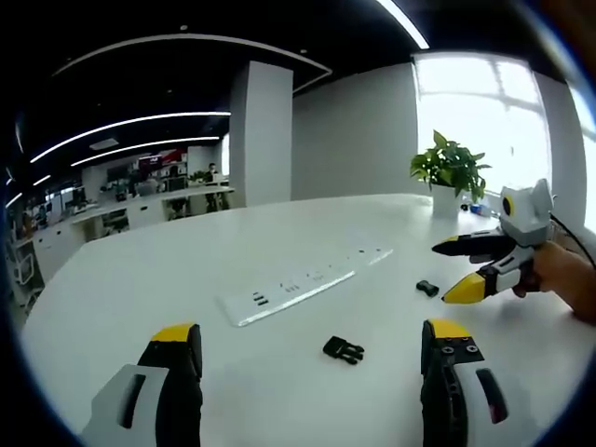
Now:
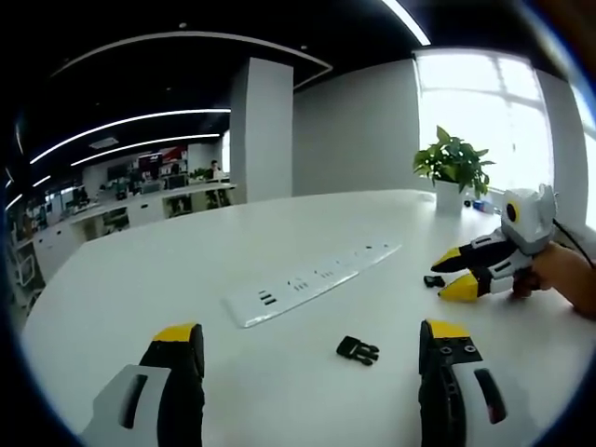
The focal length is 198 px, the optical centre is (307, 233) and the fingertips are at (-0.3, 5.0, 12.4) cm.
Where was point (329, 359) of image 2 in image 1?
[317, 359]
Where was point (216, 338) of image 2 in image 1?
[212, 336]
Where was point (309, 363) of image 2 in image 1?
[298, 361]
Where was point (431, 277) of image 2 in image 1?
[423, 280]
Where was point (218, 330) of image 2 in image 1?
[214, 328]
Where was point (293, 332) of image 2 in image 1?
[284, 332]
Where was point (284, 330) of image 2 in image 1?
[275, 329]
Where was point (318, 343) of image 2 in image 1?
[308, 343]
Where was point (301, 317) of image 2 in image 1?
[292, 317]
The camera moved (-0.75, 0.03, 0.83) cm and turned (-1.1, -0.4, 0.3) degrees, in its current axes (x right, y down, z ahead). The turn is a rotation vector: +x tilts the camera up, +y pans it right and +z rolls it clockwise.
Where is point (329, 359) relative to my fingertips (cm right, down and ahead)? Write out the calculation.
Match in image 1: (317, 359)
Lens distortion: too large to triangulate
Estimated depth: about 13.2 cm
Right of the camera: about 1.7 cm
Down from the camera: about 9.9 cm
From the fingertips = (right, down, depth) - fingertips = (1.7, 9.9, 13.2) - (-0.3, 5.0, 12.4) = (2.0, 4.9, 0.8) cm
Between the fingers? no
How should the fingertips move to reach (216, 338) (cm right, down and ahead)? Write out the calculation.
Match in image 1: (212, 336)
Lens distortion: too large to triangulate
Estimated depth: about 14.7 cm
Right of the camera: about -8.2 cm
Down from the camera: about 9.5 cm
From the fingertips = (right, down, depth) - fingertips = (-8.2, 9.5, 14.7) - (-0.3, 5.0, 12.4) = (-7.9, 4.5, 2.3) cm
Between the fingers? no
